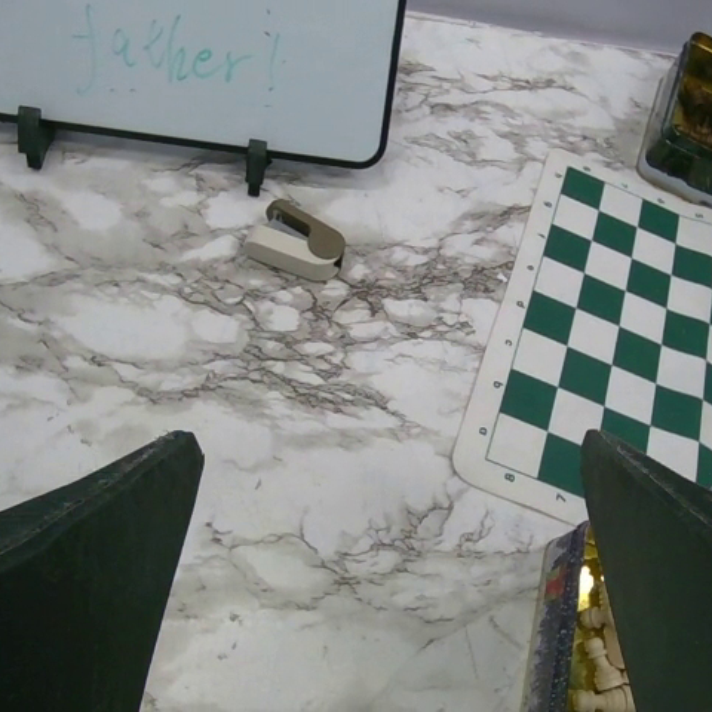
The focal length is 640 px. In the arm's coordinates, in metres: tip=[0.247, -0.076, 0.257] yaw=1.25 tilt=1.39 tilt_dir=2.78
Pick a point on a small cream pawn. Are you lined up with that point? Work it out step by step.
Small cream pawn: at (608, 678)
Where the gripper would land if lowered straight down: (307, 610)
Error right in the image ≈ 0.170 m
Error up in the image ≈ -0.034 m
Image right, in the arm's axes = (cos(yaw), sin(yaw)) = (cos(1.25), sin(1.25)) = (0.315, 0.949)
Image up, in the arm's axes = (-sin(yaw), cos(yaw)) = (-0.949, 0.315)
Move = error right × image right + error up × image up = 0.170 × (0.315, 0.949) + (-0.034) × (-0.949, 0.315) = (0.086, 0.151) m
Goal = tip + move = (0.247, -0.076) + (0.086, 0.151) = (0.333, 0.075) m
Distance to move = √(0.086² + 0.151²) = 0.174 m
Lined up (within 0.02 m)? 0.174 ≥ 0.02, so no
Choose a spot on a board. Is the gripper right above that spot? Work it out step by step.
Board: at (202, 73)
Where the gripper would land if lowered straight down: (307, 610)
Error right in the image ≈ -0.104 m
Error up in the image ≈ 0.335 m
Image right, in the arm's axes = (cos(yaw), sin(yaw)) = (cos(1.25), sin(1.25)) = (0.315, 0.949)
Image up, in the arm's axes = (-sin(yaw), cos(yaw)) = (-0.949, 0.315)
Move = error right × image right + error up × image up = -0.104 × (0.315, 0.949) + 0.335 × (-0.949, 0.315) = (-0.351, 0.007) m
Goal = tip + move = (0.247, -0.076) + (-0.351, 0.007) = (-0.104, -0.069) m
Distance to move = √((-0.351)² + 0.007²) = 0.351 m
Lined up (within 0.02 m)? 0.351 ≥ 0.02, so no
